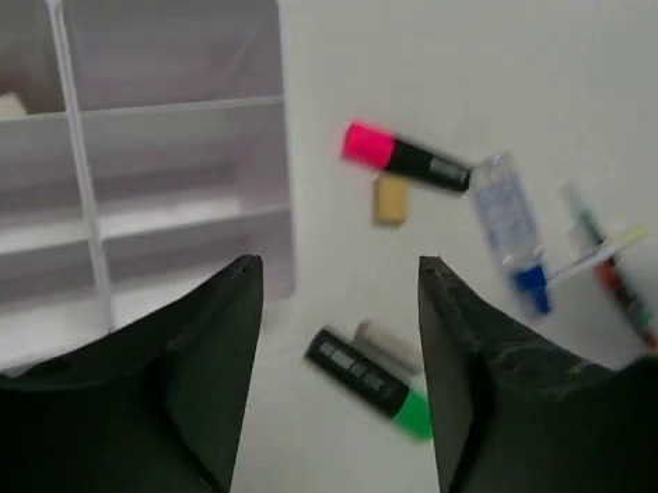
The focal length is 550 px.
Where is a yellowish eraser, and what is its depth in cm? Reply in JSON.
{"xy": [391, 189], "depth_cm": 40.4}
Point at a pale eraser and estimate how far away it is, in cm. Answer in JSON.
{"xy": [2, 105], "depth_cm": 27.4}
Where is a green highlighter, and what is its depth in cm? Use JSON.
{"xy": [354, 362], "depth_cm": 36.2}
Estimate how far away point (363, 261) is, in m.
0.396
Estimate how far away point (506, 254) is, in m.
0.444
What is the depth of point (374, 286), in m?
0.395
